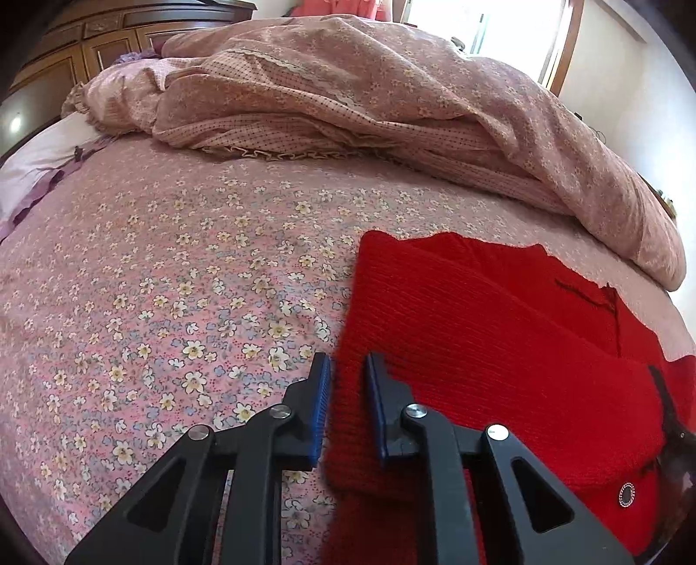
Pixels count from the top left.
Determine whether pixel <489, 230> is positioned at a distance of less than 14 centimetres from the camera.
no
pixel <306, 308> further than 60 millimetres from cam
yes
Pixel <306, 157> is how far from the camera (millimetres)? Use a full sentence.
The range from the camera to pixel <306, 157> is 272 millimetres.
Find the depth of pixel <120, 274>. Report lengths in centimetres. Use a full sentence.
From the viewpoint of this photo, pixel <120, 274> is 13.6 centimetres away.
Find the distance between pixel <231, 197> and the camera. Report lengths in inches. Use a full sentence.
The z-distance from the camera to pixel <231, 197> is 8.0 inches.
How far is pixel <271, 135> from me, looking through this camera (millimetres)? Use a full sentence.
In this image, the depth of pixel <271, 135> is roughly 250 millimetres.
